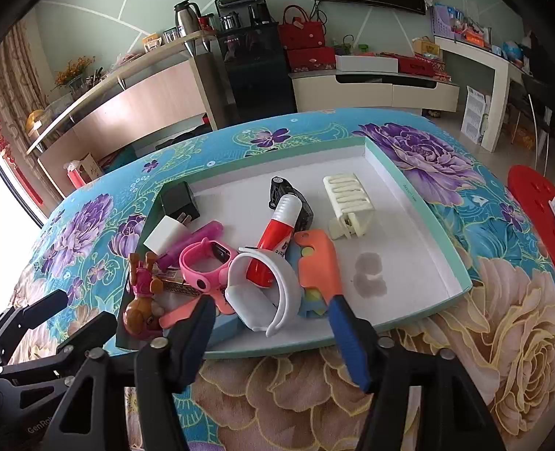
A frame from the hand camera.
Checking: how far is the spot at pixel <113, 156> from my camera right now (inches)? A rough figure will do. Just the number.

53

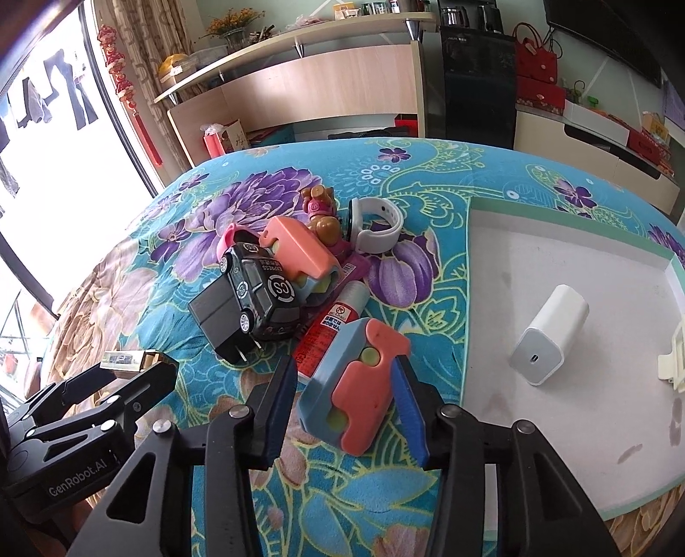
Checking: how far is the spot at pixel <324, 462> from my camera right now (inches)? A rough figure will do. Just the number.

5

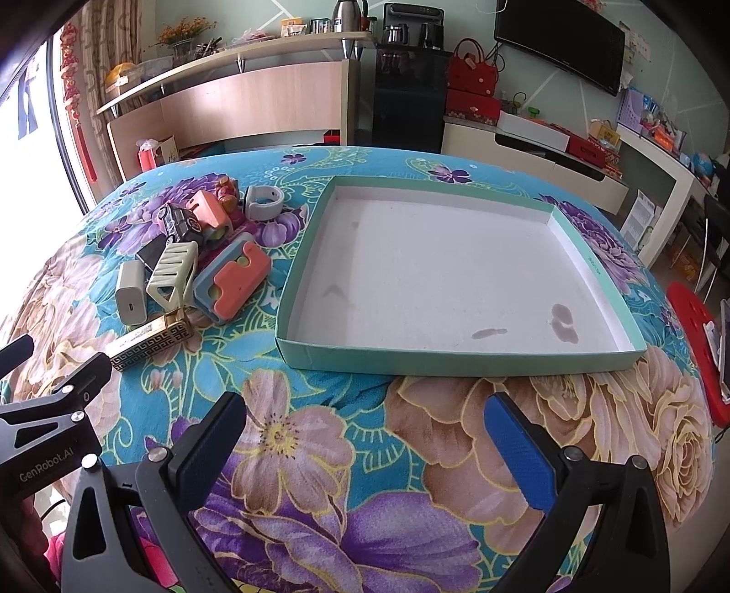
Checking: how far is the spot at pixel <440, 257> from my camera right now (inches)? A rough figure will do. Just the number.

10

